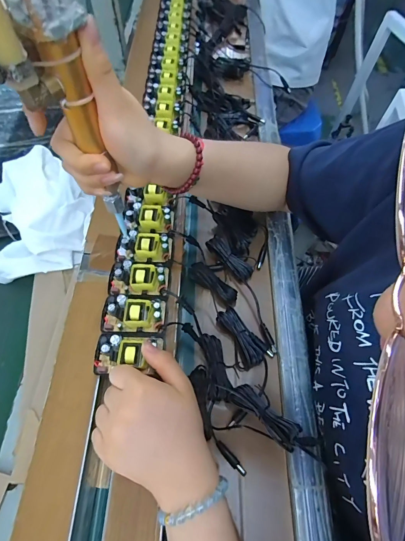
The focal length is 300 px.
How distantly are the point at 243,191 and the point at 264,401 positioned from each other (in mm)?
238

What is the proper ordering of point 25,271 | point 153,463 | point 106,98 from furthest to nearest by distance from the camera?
point 25,271, point 153,463, point 106,98

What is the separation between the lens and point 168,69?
51.7 centimetres

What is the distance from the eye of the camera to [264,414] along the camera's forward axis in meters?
0.303

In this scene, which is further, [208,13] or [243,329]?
[208,13]

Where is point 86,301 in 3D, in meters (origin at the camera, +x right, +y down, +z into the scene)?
(-0.135, 0.036, 0.348)

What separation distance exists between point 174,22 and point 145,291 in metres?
0.574

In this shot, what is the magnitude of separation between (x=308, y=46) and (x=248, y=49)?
0.231m

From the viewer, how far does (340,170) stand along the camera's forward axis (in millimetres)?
292

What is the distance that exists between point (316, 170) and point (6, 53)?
0.278 m

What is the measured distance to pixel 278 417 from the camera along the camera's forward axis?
30.0cm

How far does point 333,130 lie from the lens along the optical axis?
111.8 centimetres

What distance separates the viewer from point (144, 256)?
35.7cm

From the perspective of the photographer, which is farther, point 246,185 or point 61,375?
point 246,185

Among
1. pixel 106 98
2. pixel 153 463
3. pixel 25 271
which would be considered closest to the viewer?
pixel 106 98

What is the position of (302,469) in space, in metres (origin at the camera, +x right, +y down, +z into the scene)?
(0.102, 0.203, 0.304)

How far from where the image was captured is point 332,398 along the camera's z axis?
0.301m

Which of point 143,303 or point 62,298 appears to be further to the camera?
point 62,298

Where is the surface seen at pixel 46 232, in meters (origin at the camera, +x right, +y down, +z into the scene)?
(-0.193, -0.047, 0.370)

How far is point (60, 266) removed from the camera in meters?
0.403

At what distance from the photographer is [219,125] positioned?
536mm

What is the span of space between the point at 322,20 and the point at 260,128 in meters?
0.497

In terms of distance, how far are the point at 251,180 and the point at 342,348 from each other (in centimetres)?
20.8
